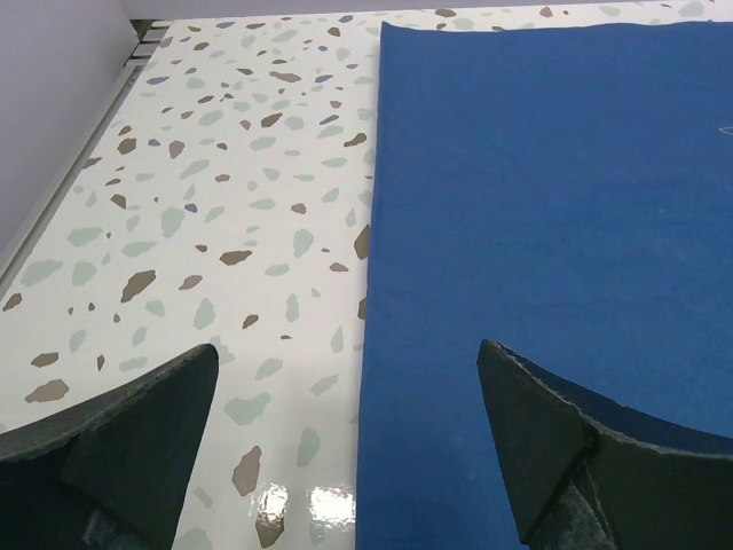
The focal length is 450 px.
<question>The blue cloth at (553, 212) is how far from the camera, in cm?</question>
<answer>26.9 centimeters.</answer>
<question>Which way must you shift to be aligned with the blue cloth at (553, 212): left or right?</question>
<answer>Right, no doubt.</answer>
